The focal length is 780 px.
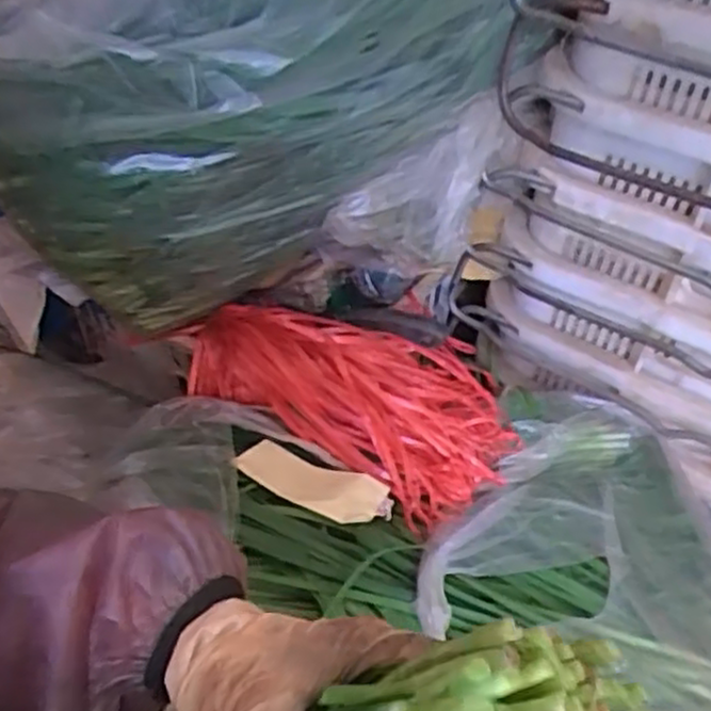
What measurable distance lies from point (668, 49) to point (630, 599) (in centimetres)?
41.3

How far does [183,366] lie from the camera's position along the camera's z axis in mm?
790

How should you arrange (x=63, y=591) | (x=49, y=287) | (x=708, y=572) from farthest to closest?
(x=49, y=287)
(x=708, y=572)
(x=63, y=591)

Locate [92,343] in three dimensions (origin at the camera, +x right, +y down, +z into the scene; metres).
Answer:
(-0.290, -0.012, 0.867)

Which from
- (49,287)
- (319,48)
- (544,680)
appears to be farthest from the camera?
(49,287)

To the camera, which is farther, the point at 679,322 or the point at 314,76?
the point at 679,322

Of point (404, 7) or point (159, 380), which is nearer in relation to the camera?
point (404, 7)

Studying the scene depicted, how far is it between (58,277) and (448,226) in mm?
359

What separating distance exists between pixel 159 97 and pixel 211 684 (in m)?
0.360

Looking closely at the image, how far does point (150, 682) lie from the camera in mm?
334

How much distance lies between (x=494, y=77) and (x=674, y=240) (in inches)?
7.93

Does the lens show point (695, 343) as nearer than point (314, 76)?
No

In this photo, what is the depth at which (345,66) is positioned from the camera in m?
0.531

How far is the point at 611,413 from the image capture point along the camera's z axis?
75.2 centimetres

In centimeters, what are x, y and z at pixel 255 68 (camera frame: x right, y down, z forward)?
(-6.1, -17.5, 49.3)

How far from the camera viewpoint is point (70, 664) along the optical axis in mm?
310

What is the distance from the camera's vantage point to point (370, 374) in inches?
26.07

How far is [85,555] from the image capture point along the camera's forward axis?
1.000 ft

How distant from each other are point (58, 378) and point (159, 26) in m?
0.388

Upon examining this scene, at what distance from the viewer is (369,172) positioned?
0.657 meters

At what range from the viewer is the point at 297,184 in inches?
24.67

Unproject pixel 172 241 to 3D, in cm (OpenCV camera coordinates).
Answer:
(-14.3, -8.8, 61.8)

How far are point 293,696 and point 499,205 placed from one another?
57.4 centimetres
